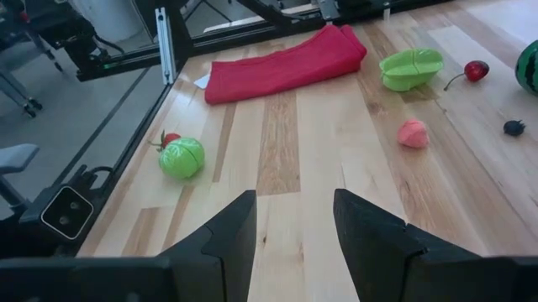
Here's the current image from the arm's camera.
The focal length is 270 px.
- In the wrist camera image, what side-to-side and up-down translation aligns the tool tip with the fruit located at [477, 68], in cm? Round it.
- 23 cm to the right, 4 cm up
